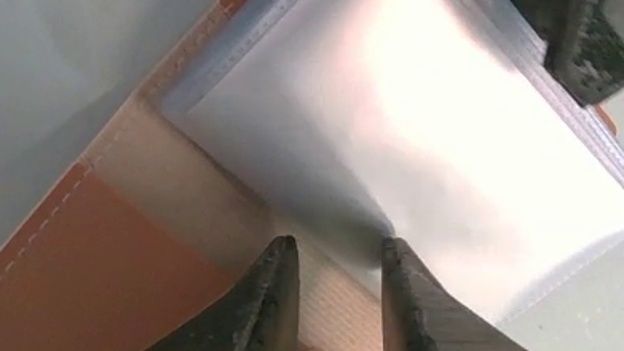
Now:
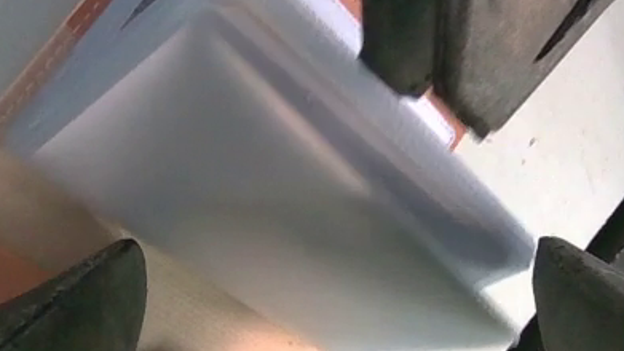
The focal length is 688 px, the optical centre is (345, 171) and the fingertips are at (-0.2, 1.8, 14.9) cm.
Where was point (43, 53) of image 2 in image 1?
[196, 29]
